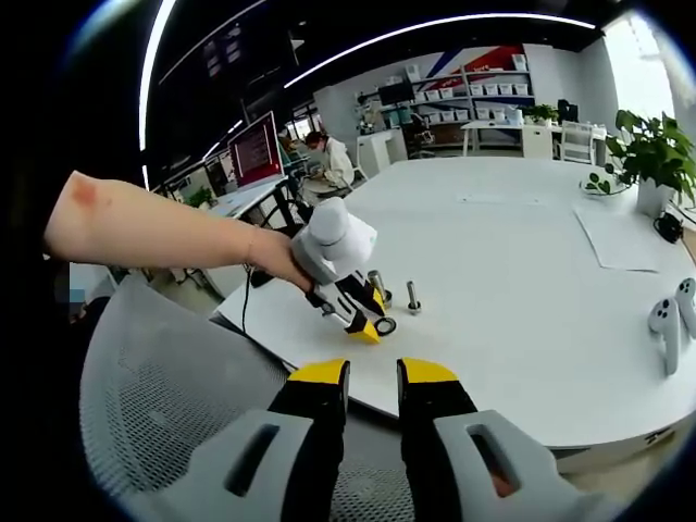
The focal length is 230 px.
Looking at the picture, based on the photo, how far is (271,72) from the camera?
10.586ft

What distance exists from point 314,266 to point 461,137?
521.8cm

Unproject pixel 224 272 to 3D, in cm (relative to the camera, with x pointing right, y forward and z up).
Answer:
(-130.3, 184.1, -11.8)

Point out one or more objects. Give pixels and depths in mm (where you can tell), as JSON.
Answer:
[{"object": "washer", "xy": [385, 325], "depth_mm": 341}, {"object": "thin stud", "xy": [413, 296], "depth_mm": 326}, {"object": "grey mesh chair", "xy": [163, 402]}, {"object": "thick stud", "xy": [376, 286], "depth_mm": 348}, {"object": "potted plant", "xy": [642, 152]}]

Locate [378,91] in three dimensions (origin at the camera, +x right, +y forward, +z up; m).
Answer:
(0.230, 3.185, 2.881)

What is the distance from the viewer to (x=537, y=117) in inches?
77.35

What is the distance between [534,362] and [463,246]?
0.285m

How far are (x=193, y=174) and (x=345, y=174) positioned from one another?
14.883 feet

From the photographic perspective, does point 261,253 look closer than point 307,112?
Yes

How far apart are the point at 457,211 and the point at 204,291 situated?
290.7 centimetres

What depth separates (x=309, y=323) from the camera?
391 millimetres

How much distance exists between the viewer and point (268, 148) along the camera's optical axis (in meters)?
0.679

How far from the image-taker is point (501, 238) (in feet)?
1.403

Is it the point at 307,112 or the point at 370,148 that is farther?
the point at 307,112

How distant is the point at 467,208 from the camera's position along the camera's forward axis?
577 millimetres

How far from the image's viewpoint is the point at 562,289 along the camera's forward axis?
271 millimetres

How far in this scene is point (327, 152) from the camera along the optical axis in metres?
2.274

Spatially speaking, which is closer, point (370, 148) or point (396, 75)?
point (370, 148)
